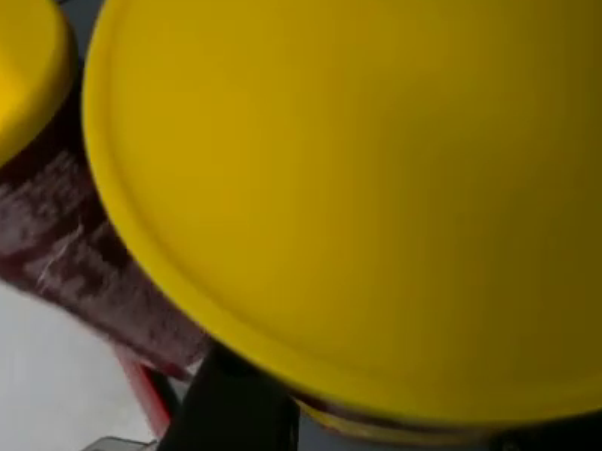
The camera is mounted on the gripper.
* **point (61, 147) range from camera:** 0.10 m
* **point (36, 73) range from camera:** 0.10 m
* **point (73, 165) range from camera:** 0.11 m
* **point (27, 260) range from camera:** 0.12 m
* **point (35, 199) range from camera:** 0.10 m
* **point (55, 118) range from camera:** 0.10 m
